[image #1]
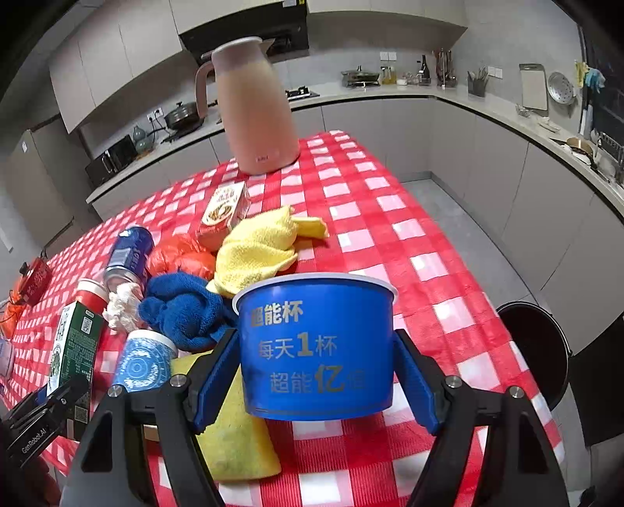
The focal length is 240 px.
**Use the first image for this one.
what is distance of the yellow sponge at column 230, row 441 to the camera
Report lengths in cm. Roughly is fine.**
12cm

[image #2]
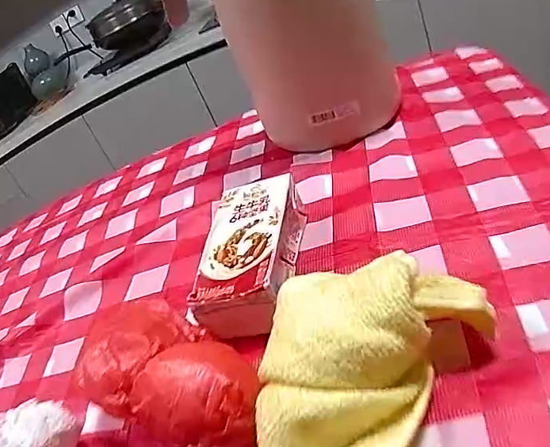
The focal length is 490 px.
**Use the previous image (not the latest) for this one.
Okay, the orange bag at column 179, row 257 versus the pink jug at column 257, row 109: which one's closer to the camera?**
the orange bag

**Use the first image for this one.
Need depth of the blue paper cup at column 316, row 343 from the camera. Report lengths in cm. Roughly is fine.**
8cm

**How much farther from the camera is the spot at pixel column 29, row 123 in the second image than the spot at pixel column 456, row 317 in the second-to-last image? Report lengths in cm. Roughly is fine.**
162cm

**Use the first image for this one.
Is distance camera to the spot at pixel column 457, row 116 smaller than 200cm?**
yep

